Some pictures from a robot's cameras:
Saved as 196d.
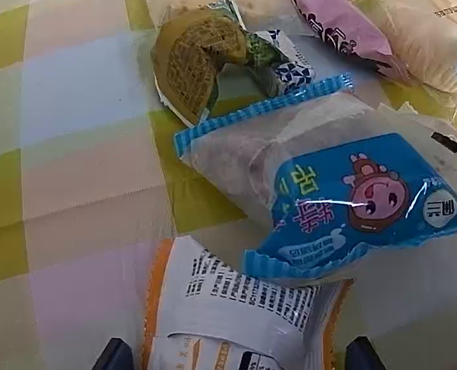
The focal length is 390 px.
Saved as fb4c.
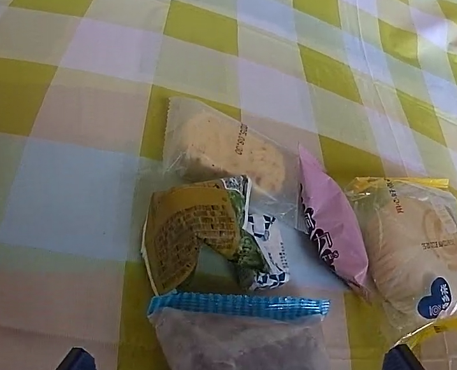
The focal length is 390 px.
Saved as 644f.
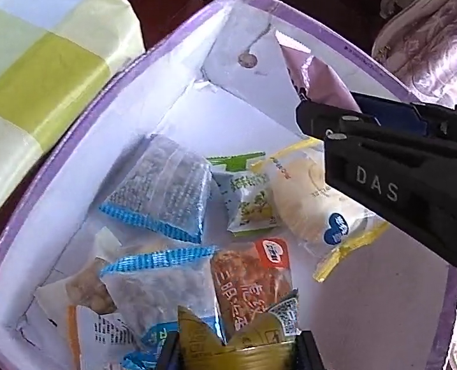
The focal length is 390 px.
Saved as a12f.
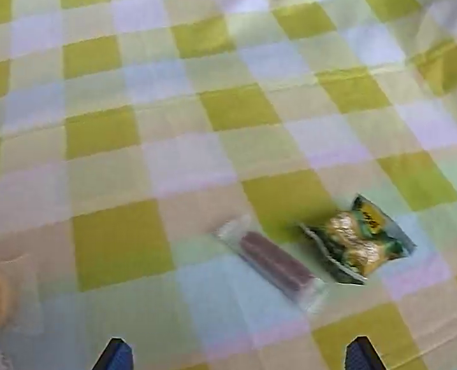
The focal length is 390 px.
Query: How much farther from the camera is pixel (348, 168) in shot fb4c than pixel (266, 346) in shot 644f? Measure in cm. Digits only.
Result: 15
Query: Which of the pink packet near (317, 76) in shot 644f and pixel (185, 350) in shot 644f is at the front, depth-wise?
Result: pixel (185, 350) in shot 644f
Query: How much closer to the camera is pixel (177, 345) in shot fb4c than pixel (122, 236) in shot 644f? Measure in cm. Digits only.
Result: 15
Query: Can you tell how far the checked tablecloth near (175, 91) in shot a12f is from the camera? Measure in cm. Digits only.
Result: 33
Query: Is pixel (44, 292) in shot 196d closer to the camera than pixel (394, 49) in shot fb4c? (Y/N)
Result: Y
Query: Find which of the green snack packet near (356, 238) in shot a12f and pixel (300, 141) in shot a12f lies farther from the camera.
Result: pixel (300, 141) in shot a12f
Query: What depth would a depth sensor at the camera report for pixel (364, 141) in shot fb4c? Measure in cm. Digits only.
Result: 28
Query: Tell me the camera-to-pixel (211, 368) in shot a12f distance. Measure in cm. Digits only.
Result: 18
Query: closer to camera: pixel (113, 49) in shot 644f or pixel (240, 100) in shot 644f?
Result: pixel (113, 49) in shot 644f
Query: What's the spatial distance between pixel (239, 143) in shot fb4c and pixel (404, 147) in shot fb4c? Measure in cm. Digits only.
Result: 18
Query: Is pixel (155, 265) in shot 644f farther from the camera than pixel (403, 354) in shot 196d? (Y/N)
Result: Y
